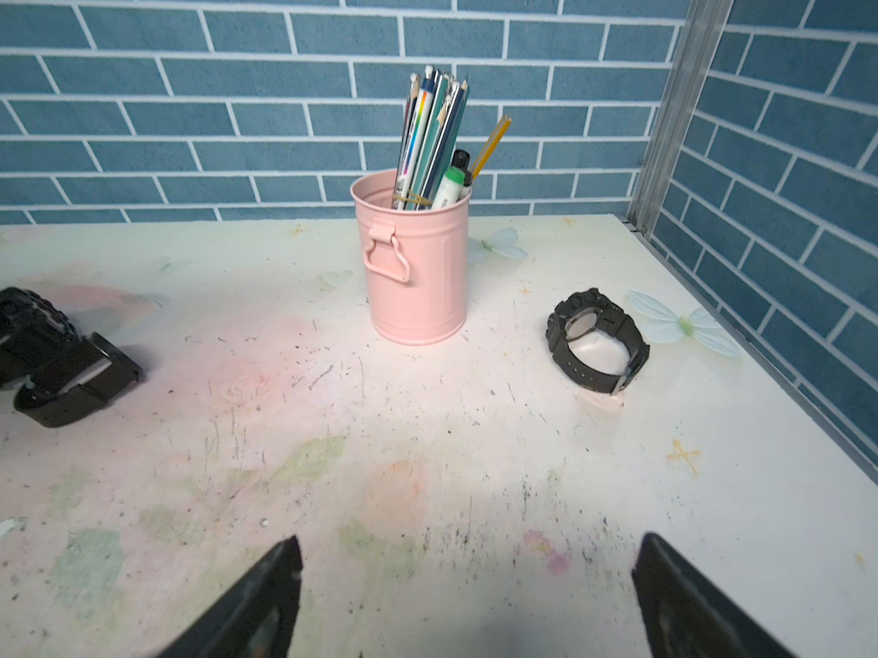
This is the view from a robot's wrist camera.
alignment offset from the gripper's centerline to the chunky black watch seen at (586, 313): Right 109 millimetres and down 36 millimetres
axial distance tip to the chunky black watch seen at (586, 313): 236 millimetres
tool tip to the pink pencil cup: 223 millimetres
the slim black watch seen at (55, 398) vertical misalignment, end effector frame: Down 57 millimetres
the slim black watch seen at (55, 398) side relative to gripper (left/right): Left
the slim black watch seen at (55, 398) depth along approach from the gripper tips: 144 millimetres
